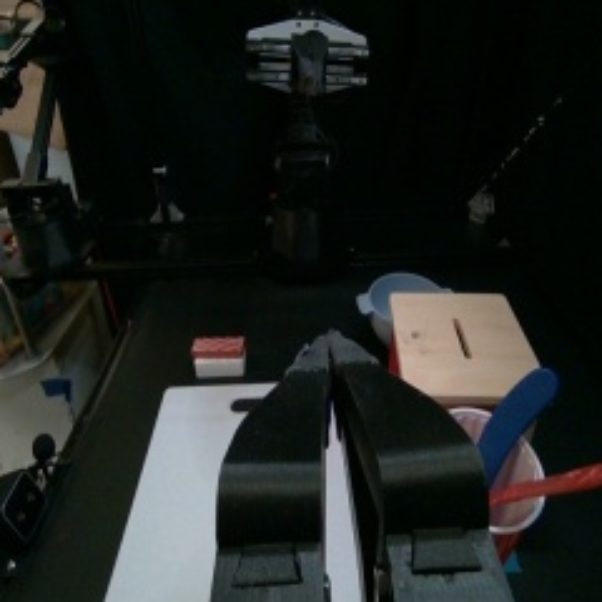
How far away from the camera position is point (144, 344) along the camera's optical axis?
0.643 meters

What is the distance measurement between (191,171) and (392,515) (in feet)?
2.980

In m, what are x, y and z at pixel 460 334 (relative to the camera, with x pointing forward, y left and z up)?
(0.504, -0.208, -0.033)

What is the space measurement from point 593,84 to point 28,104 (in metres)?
1.069

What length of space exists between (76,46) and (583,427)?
1010 millimetres

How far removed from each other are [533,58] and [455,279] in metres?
0.365

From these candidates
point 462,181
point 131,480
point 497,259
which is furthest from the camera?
point 462,181

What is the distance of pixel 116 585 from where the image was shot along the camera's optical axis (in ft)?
1.244

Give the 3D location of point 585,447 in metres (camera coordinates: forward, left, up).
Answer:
(0.479, -0.360, -0.139)

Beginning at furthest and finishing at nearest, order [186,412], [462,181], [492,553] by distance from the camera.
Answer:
[462,181] > [186,412] > [492,553]

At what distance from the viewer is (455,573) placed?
66 mm

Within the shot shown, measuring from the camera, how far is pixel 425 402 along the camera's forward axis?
9.0cm

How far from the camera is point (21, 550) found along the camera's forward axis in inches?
15.69

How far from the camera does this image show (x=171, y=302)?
28.67 inches

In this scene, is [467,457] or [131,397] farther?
[131,397]

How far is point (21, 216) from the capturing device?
0.712 meters

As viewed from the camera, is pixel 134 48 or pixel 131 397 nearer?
pixel 131 397

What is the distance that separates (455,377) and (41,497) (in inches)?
18.45

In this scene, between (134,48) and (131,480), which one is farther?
(134,48)

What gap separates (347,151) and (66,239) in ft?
1.971

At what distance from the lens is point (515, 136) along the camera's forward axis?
834 millimetres

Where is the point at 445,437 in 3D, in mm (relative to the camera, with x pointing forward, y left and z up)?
(77, -29, -20)

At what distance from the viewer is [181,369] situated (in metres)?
0.597
